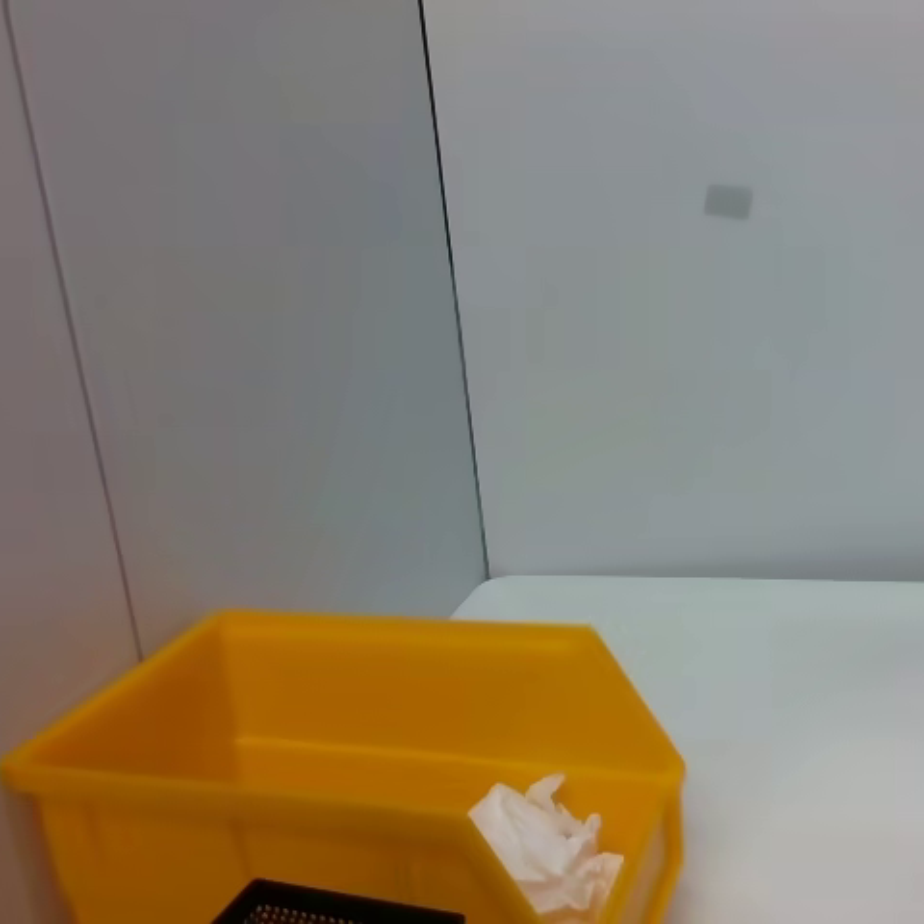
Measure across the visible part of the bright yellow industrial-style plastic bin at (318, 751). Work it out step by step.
True size ~ 25.5 cm
Edge pixels: (2, 768), (682, 768)
Size in pixels = 682 - 2 = 680 px
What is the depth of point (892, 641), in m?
0.708
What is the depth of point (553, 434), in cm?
85.8
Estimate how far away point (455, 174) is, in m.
0.818
